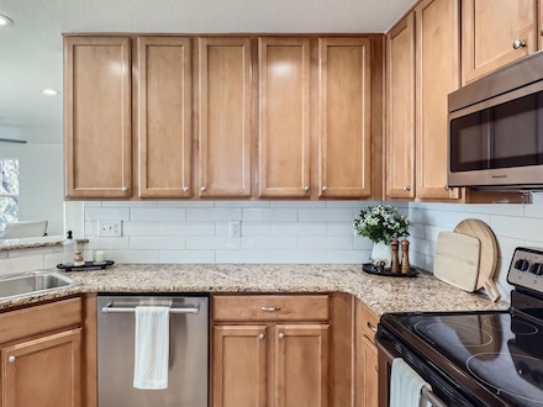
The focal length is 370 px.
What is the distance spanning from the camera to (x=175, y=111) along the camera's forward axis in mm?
2200

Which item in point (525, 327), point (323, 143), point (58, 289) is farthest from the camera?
point (323, 143)

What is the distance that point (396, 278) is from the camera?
7.39 feet

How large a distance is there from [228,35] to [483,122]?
1504 mm

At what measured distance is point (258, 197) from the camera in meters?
2.28

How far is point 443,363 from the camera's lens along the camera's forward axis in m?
1.14

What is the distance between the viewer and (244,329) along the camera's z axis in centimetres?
204

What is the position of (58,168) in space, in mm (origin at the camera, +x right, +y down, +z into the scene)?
(-4430, -734, 7298)

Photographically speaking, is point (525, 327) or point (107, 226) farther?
point (107, 226)

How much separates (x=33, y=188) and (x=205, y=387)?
7.05m

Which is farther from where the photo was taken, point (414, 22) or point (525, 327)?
point (414, 22)

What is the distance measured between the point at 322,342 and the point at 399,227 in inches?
32.8

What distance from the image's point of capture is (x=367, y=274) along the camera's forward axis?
2359 millimetres

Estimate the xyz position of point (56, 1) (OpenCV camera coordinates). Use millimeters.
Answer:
(-1092, -1023, 1745)

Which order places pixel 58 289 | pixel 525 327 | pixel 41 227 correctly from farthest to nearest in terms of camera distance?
pixel 41 227
pixel 58 289
pixel 525 327

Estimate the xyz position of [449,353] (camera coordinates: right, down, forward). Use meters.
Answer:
(0.54, 0.46, 1.21)

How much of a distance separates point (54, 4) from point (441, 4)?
1878 millimetres

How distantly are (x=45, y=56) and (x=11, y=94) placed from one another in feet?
4.57

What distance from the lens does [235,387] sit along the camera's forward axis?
2058mm

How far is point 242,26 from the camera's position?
2.12m

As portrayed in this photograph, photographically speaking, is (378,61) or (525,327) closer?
(525,327)

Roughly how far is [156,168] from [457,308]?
1.71 metres

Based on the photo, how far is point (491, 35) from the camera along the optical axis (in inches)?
56.1
